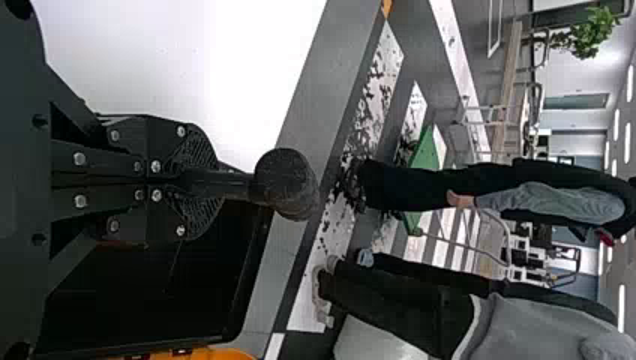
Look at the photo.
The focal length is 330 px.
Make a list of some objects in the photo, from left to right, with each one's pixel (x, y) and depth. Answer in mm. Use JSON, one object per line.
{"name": "green board", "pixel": [425, 155], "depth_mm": 2893}
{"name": "green potted plant", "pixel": [584, 39], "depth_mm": 5834}

